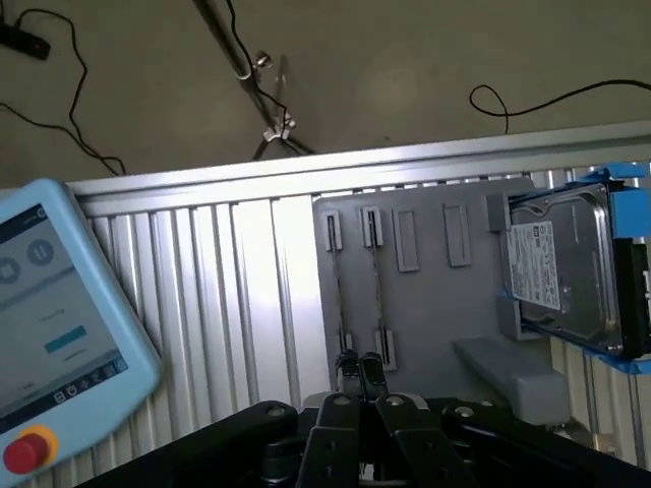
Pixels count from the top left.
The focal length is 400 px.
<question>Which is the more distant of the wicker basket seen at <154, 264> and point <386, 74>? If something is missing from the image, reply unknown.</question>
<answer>unknown</answer>
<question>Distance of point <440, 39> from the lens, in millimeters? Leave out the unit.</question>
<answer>1225</answer>
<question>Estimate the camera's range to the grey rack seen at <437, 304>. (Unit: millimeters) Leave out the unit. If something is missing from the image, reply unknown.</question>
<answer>365</answer>
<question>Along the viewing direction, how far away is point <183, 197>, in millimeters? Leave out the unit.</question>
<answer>380</answer>
